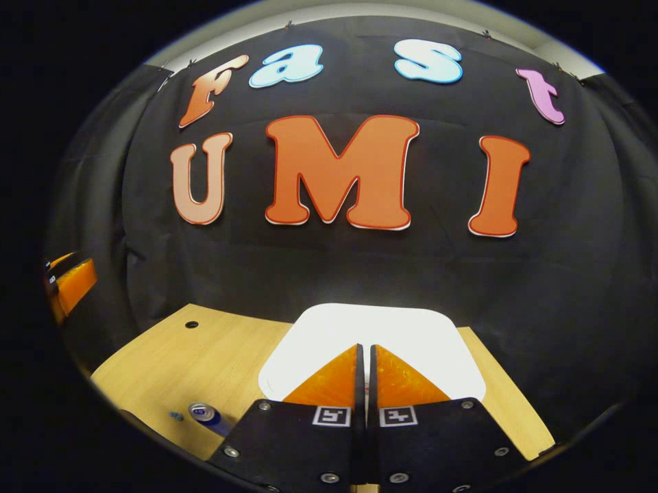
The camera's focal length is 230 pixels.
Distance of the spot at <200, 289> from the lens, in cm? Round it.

75 cm

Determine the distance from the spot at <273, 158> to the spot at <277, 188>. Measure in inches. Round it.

4 in

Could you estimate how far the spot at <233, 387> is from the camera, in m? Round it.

0.39 m

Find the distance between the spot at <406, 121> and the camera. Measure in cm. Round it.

41 cm

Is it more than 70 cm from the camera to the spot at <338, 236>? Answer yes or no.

no

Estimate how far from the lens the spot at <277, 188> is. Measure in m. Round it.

0.54 m

